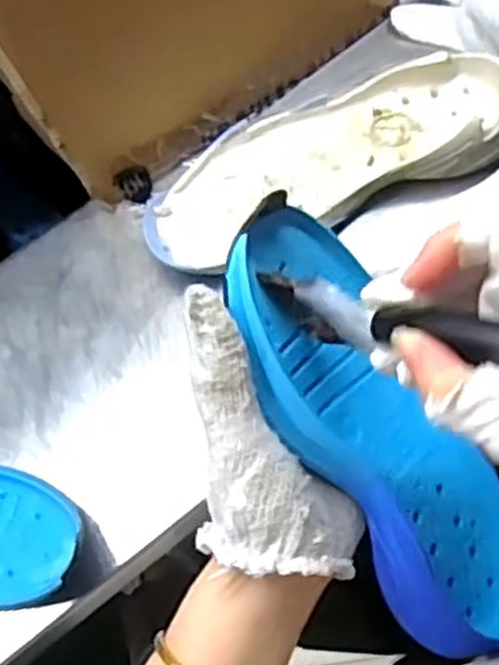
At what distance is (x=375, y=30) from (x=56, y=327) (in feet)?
1.12

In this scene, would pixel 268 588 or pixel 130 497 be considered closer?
pixel 268 588

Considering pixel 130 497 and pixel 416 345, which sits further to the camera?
pixel 130 497

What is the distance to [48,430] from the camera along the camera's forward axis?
0.59 metres

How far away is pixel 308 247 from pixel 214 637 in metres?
0.17

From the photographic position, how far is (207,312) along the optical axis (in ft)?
1.08

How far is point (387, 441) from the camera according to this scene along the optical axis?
378 mm

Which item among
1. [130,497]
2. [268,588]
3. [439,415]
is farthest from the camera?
[130,497]

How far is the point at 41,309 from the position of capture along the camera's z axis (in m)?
0.63

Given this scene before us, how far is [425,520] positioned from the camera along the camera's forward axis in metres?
0.38

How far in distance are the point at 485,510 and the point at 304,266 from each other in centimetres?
15.2

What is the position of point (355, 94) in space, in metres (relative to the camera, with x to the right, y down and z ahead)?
(0.081, -0.176, 0.630)

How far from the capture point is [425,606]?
14.52 inches

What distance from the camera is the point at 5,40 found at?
0.50 metres

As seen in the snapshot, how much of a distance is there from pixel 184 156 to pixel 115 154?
60 mm

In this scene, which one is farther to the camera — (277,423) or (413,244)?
(413,244)

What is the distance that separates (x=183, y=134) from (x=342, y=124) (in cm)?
11.8

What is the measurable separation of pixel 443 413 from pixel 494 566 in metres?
0.16

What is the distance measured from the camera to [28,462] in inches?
23.10

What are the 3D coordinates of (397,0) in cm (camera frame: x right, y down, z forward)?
(12.0, -26.3, 67.5)

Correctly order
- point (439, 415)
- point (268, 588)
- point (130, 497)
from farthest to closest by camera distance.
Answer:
point (130, 497)
point (268, 588)
point (439, 415)

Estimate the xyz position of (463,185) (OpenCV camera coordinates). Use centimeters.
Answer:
(16.3, -11.1, 62.2)

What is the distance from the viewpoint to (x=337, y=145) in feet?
2.03
